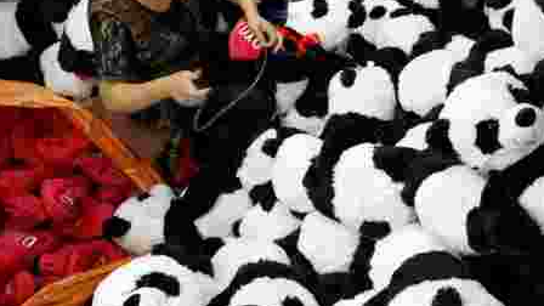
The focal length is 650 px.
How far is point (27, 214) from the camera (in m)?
1.915
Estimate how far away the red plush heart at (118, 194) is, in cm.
198.3
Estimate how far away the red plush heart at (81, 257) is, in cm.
182.4
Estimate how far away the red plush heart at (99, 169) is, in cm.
199.5
